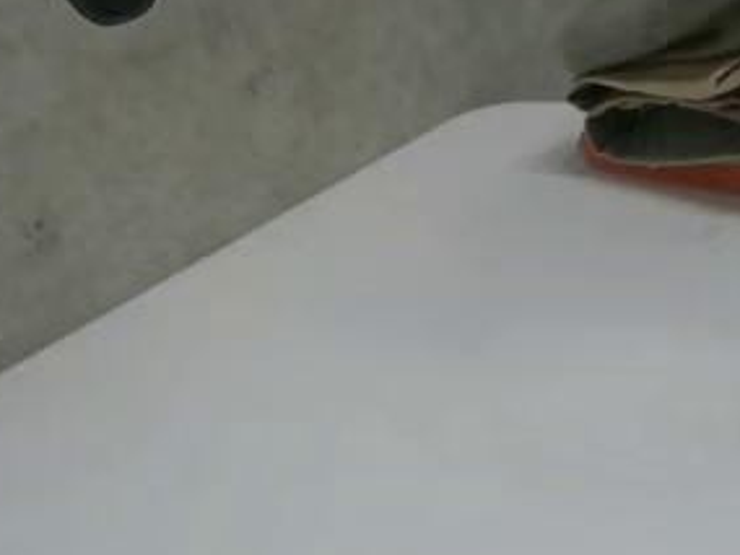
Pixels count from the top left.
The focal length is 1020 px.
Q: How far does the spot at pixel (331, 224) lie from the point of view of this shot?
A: About 78.2 cm
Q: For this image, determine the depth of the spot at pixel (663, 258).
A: About 55.5 cm
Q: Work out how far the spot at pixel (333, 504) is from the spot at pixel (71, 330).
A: About 36.1 cm
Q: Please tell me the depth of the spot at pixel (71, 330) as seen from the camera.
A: About 74.5 cm
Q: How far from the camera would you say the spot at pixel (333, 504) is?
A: About 44.4 cm
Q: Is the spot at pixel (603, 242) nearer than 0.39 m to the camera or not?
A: No
